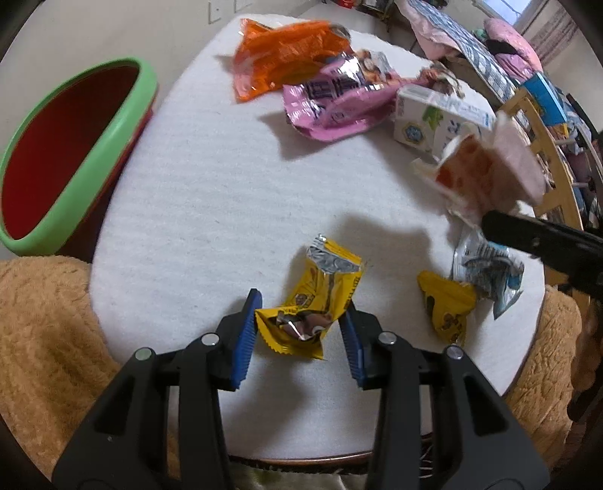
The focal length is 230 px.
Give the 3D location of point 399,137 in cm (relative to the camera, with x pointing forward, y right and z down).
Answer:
(19.1, 9.3, -9.5)

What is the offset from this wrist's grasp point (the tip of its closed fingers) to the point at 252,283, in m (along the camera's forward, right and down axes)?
(0.000, -0.028, -0.008)

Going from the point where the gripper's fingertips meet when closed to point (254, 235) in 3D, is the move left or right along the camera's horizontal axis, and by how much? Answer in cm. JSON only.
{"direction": "left", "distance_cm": 2.8}

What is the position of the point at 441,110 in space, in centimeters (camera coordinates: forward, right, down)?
(14.3, 11.6, -10.4)

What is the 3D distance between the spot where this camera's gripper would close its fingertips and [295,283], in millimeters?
9

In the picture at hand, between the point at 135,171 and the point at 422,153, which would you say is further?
the point at 422,153

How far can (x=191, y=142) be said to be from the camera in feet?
0.494

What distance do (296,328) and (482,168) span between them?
0.130 m

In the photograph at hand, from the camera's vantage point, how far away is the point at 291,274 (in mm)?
137

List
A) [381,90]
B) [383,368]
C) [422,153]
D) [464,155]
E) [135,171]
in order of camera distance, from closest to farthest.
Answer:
[383,368], [464,155], [135,171], [381,90], [422,153]

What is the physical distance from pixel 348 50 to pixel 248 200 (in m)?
0.162

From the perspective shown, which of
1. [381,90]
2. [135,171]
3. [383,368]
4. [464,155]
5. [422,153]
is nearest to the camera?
[383,368]

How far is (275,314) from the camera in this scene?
0.102 meters

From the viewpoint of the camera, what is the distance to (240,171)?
151 mm

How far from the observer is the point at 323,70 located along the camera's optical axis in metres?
0.149

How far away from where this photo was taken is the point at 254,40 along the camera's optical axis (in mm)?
166

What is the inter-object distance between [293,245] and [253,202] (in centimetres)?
3.8

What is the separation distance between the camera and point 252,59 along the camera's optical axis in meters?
0.178

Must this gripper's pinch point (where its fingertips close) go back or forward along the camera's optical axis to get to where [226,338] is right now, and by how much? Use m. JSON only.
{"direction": "back", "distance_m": 0.055}

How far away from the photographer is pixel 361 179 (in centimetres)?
16.8

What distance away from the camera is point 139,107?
0.399 feet

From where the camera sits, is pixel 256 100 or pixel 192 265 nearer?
pixel 192 265

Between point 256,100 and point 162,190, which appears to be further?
point 256,100

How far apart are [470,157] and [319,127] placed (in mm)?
110

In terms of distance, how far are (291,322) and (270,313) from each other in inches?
0.41

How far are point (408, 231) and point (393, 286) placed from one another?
1.77 inches

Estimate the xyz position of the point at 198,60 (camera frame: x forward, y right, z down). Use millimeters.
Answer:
(184, -113, -196)
